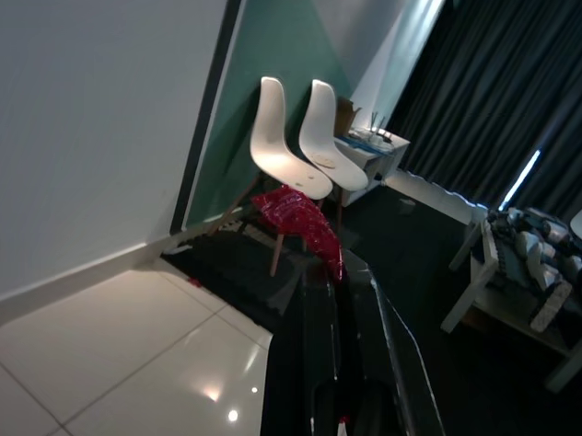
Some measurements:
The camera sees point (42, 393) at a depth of 36 in.
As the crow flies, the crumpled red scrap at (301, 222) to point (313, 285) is 1 in.
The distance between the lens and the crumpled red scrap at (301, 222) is 4 in.
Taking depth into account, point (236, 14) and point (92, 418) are 46 in apart.
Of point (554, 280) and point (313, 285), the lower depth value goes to point (313, 285).
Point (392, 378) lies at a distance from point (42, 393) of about 44 in.
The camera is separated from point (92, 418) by 36 in.
